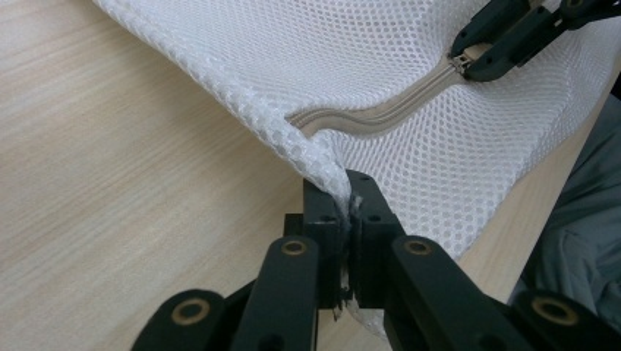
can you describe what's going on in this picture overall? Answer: a black gripper in the foreground is pinching the edge of a white mesh fabric item on a pale wood-grain surface. at the top right, another black gripper is holding on near the end of the closure. some grey fabric is visible at the right edge.
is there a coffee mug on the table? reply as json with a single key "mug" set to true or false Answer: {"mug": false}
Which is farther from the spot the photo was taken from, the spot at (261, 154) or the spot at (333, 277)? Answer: The spot at (261, 154)
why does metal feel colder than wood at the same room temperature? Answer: metal conducts heat away from your skin faster than wood does.
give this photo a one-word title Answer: zipper
